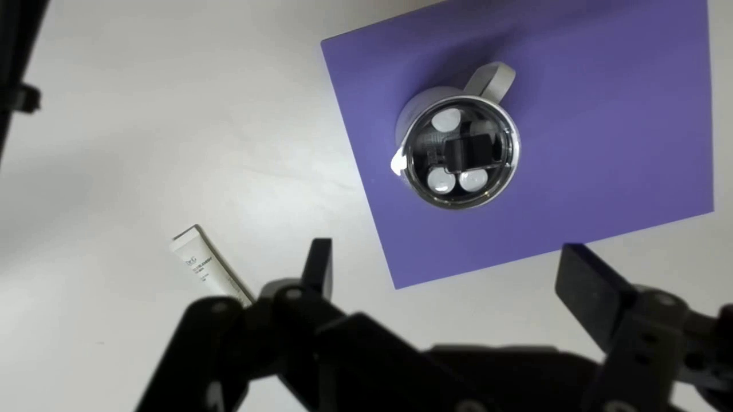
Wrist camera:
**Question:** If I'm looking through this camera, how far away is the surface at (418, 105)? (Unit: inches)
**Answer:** 13.0 in.

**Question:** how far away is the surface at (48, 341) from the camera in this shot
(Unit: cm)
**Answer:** 48.2 cm.

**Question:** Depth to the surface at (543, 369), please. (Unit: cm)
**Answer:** 9.0 cm.

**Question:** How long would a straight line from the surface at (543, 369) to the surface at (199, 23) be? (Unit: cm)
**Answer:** 38.5 cm.

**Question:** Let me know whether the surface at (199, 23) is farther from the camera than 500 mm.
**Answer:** Nope.

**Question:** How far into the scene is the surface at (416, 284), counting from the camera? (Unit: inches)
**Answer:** 17.8 in.

